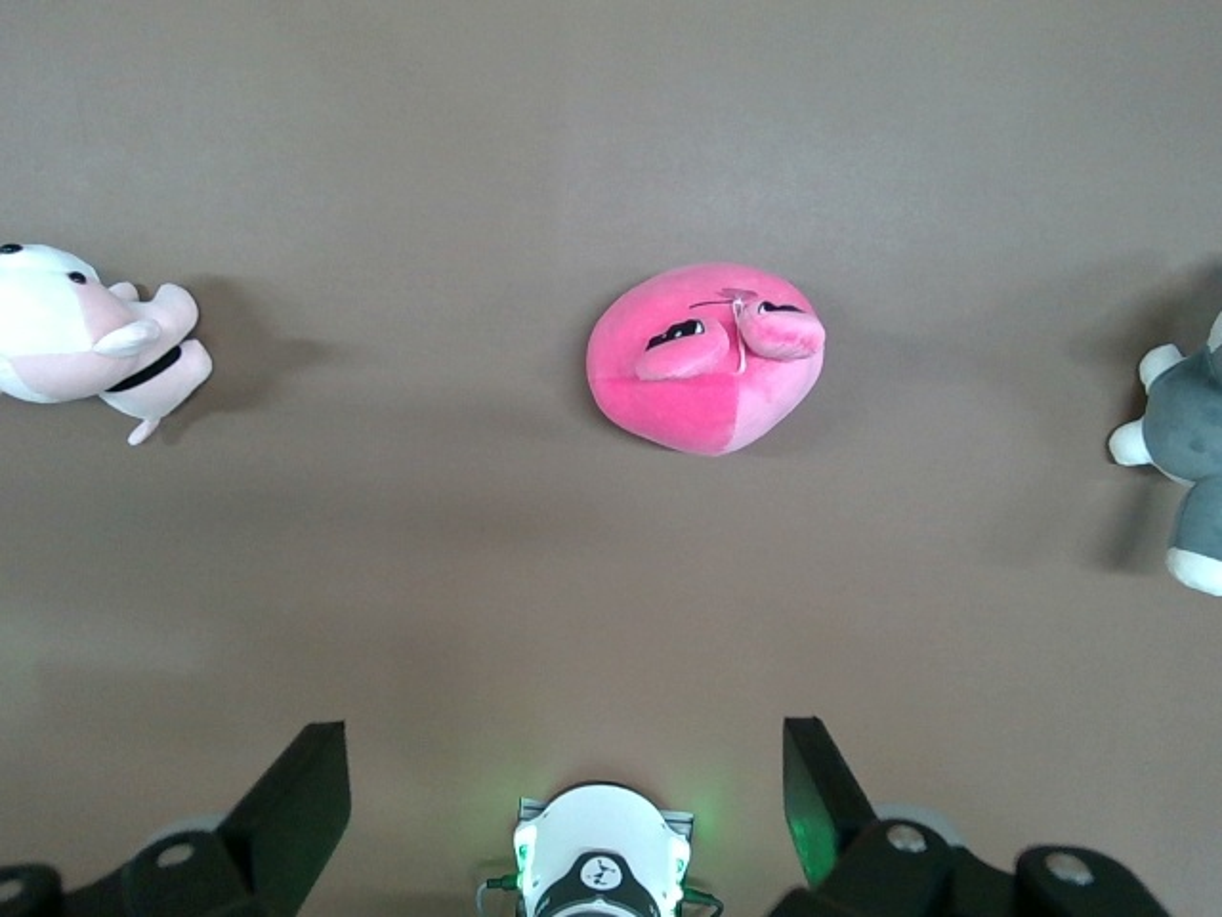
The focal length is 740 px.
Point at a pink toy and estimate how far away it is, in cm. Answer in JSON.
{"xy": [701, 358], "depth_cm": 49.6}
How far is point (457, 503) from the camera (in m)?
0.710
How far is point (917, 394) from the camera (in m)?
0.672
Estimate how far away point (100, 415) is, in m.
0.699
